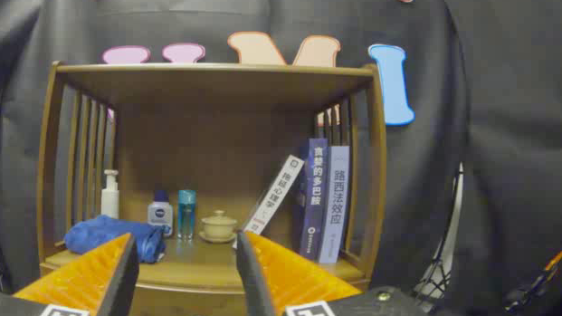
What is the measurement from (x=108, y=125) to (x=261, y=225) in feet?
1.569

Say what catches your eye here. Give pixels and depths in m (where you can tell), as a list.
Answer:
- slim clear blue bottle [186,214]
- white pump bottle [109,194]: 0.587 m
- crumpled blue cloth [109,231]: 0.458 m
- countertop [202,273]: 0.458 m
- wooden cabinet [50,165]: 0.360 m

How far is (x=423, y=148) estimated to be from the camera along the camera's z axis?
3.208 ft

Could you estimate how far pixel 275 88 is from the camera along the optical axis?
1.769 feet

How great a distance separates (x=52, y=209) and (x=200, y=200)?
39.1cm

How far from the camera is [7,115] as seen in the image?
1.776 ft

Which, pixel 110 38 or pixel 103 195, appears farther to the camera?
pixel 110 38

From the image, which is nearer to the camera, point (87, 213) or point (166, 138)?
point (87, 213)

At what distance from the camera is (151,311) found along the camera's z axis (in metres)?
0.366

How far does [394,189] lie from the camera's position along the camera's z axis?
0.945m

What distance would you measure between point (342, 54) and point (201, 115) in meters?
0.529

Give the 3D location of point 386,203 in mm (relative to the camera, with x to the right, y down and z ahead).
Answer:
(360, 175, 939)

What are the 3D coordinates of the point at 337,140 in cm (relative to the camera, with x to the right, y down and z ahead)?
(12.5, -4.0, 64.9)

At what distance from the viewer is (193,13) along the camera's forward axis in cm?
80.0

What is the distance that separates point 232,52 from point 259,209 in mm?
538

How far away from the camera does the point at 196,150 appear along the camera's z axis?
2.404 ft

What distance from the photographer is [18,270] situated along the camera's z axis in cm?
54.3

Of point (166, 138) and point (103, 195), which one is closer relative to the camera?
point (103, 195)
